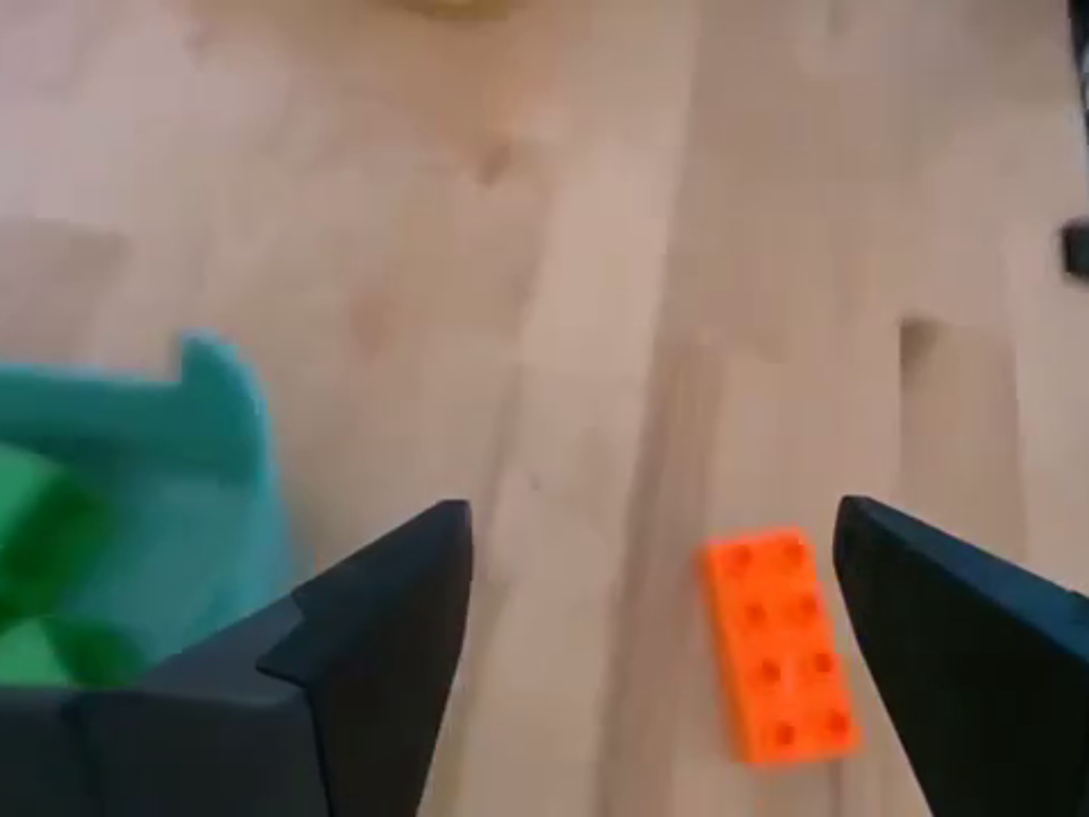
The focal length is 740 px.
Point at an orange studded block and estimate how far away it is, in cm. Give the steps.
Pixel: (758, 566)
Edge pixels: (753, 533), (804, 759)
Size in pixels = sqrt((804 - 753)^2 + (759 - 533)^2) = 232 px
Physical size: about 6.6 cm
Depth = focal length * physical size / size in pixels = 740 * 6.6 / 232 = 21.1 cm
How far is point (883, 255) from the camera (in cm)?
30.6
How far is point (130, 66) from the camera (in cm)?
29.7
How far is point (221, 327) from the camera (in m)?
0.256
